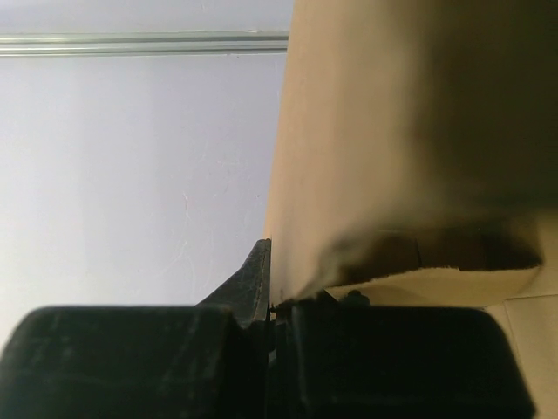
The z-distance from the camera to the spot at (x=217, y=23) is 617 mm.
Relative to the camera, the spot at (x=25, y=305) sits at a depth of 606 mm.
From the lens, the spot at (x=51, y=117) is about 621 mm away.
